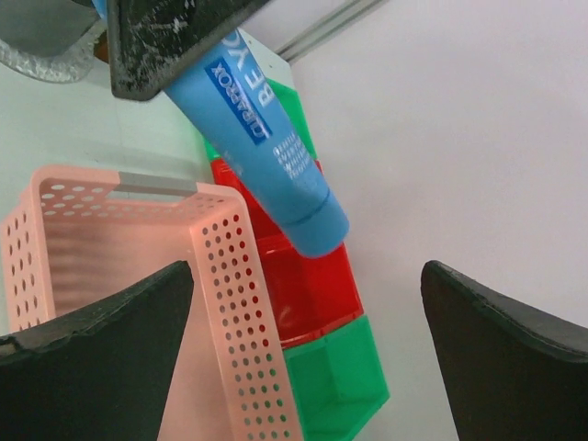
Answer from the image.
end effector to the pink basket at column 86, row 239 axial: 13.0 cm
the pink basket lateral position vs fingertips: 19.6 cm to the left
